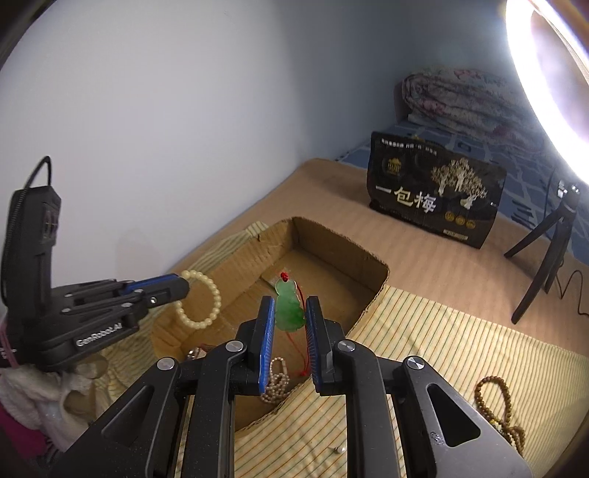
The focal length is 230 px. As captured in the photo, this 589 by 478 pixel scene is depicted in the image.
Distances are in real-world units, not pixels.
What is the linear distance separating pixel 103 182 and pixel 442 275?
0.539m

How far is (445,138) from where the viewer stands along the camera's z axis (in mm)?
659

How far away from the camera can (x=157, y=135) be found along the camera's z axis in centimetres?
29.4

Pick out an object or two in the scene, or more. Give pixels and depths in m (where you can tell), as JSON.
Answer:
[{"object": "pearl chain", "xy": [277, 382]}, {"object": "green jade pendant", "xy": [289, 307], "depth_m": 0.120}]

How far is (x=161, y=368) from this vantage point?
0.200ft

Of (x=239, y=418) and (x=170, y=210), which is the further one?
(x=170, y=210)

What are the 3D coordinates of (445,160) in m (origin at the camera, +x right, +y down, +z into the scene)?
(0.230, -0.125, 0.260)

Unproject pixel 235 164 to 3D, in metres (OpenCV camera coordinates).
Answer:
(-0.110, -0.161, 0.429)

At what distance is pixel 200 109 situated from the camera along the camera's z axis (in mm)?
326

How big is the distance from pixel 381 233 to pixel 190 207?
0.349 meters

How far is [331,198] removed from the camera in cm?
45.6

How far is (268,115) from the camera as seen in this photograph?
0.430 m

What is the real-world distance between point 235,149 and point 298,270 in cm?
27.3

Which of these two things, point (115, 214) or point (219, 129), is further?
point (219, 129)

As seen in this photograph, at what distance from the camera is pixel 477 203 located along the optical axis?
0.819ft

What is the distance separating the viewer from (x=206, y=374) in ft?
0.201

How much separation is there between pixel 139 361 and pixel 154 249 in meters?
0.207

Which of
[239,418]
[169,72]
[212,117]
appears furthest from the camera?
[212,117]
